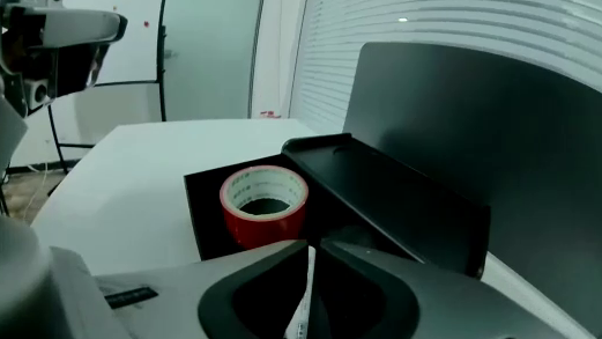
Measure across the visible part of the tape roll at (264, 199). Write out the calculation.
True span ≈ 8.0 cm
Edges: (224, 214), (307, 194)
Span in pixels = √((307 - 224)² + (214 - 194)²) = 85 px
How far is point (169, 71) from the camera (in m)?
1.089
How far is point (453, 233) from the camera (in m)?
0.124
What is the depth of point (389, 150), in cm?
29.6
